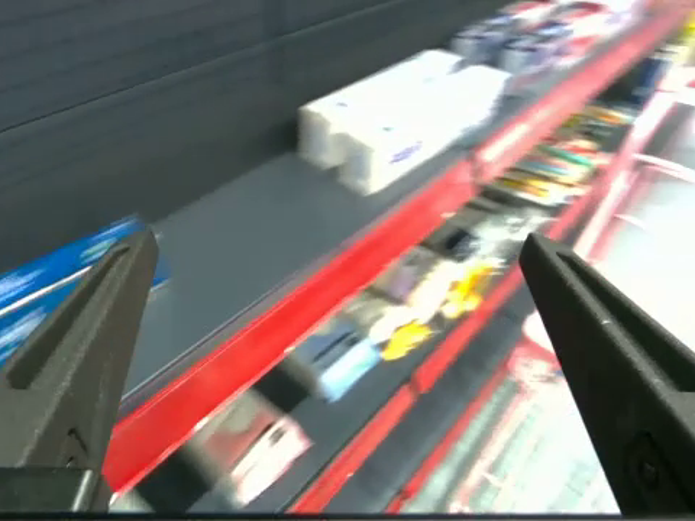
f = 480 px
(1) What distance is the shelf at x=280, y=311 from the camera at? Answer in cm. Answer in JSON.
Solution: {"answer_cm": 34.0}
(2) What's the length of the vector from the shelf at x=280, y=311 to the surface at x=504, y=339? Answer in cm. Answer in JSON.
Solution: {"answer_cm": 112.9}
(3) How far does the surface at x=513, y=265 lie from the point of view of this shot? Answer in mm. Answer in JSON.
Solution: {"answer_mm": 974}
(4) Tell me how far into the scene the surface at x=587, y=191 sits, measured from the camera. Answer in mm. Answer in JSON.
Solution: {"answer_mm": 1195}
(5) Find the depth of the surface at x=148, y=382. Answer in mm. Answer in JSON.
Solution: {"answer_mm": 282}
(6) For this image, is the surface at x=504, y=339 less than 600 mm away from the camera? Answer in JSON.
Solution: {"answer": false}
